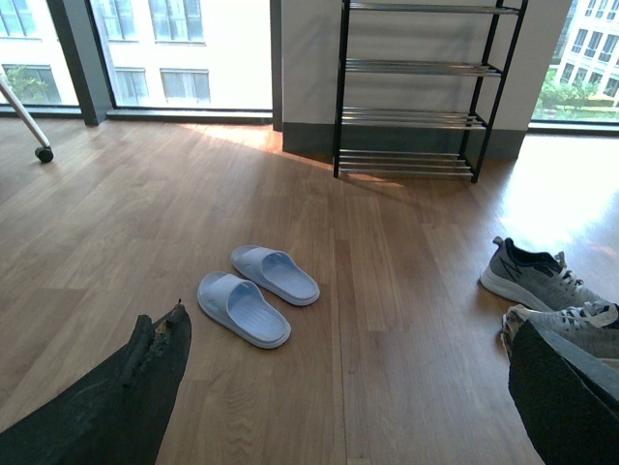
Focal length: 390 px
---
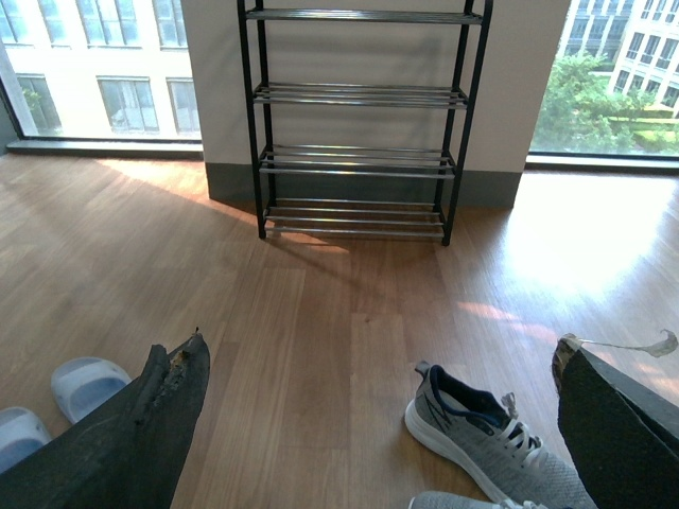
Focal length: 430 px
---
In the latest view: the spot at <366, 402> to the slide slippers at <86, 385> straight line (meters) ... 0.45
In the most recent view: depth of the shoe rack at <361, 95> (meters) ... 1.12
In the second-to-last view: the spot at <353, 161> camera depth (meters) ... 1.49
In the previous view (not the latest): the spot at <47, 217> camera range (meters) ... 1.11
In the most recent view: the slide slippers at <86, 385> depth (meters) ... 0.67
